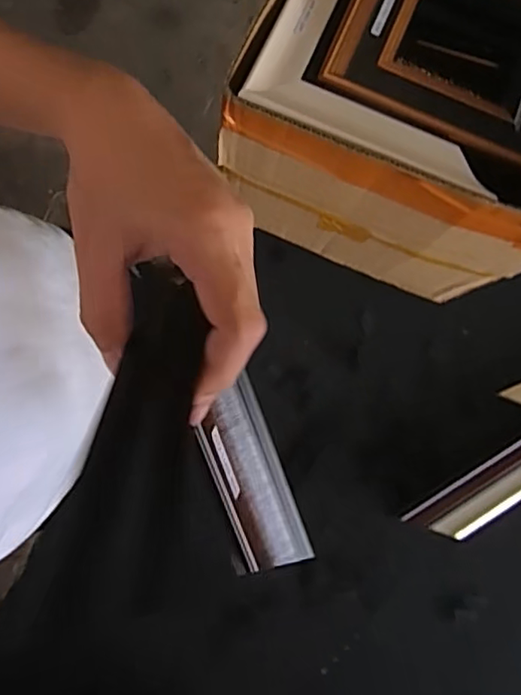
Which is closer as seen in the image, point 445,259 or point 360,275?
point 445,259

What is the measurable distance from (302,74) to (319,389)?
36.4 cm

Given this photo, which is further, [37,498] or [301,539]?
[37,498]

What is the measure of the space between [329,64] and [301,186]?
0.351 feet

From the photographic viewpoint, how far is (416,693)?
26.65 inches

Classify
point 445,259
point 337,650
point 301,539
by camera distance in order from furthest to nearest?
point 337,650 → point 445,259 → point 301,539

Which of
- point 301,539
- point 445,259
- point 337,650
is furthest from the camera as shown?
point 337,650

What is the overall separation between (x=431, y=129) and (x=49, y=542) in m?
0.551

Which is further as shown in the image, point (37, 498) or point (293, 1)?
point (37, 498)

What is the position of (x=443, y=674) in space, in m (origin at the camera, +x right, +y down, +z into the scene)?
(0.175, 0.299, 0.678)

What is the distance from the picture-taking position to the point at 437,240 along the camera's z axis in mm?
493

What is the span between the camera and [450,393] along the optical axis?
68.0 centimetres

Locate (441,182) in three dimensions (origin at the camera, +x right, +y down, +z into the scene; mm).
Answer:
(129, -122, 408)

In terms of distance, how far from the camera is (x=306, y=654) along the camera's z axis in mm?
661

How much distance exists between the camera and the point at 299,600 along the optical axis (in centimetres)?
65.6

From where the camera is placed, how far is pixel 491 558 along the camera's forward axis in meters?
0.682

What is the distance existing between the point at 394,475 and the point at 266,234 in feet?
0.946

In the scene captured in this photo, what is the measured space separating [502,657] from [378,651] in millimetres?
123

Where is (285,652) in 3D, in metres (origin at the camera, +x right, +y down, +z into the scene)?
(0.021, 0.275, 0.654)

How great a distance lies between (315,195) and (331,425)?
27.6cm

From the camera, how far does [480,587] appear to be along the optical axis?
26.94 inches

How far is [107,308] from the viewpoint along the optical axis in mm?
249

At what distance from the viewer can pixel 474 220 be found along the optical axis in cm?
43.4
